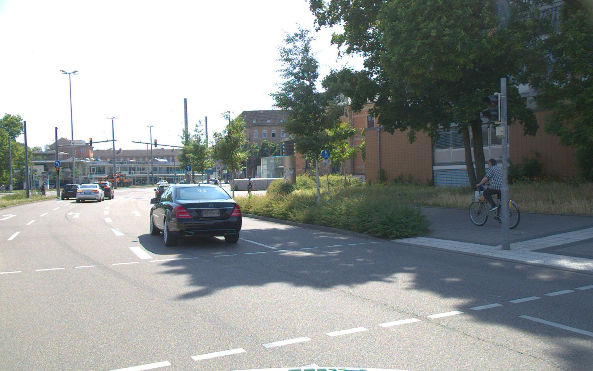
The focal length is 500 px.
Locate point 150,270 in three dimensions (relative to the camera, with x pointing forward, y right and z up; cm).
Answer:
(902, -273, -151)

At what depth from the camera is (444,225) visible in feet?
48.5

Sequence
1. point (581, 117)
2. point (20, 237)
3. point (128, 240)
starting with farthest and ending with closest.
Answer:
point (581, 117) > point (20, 237) > point (128, 240)

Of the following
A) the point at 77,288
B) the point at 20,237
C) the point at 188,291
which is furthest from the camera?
the point at 20,237

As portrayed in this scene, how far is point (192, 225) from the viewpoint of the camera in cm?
1138

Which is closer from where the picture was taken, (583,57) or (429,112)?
(583,57)

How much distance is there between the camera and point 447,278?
307 inches

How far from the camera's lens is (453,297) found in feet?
21.5

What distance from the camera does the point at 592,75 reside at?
50.1 ft

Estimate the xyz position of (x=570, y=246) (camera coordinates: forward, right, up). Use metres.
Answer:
(10.35, 5.59, -1.27)

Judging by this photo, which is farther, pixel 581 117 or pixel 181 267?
pixel 581 117

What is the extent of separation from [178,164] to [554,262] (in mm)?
44806

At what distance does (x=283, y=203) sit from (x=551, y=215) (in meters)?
9.70

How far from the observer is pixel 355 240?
42.6 feet

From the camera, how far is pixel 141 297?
6.84 m

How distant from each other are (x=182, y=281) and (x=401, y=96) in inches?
734

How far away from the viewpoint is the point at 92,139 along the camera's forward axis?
55.0 m

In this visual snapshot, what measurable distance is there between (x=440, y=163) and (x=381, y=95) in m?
13.7

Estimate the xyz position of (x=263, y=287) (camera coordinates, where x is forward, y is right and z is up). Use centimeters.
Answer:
(731, -55, -147)

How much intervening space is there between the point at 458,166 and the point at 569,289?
1162 inches

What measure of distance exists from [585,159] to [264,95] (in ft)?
62.7

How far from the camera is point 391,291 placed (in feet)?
23.1

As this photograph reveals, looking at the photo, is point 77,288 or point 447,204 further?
point 447,204
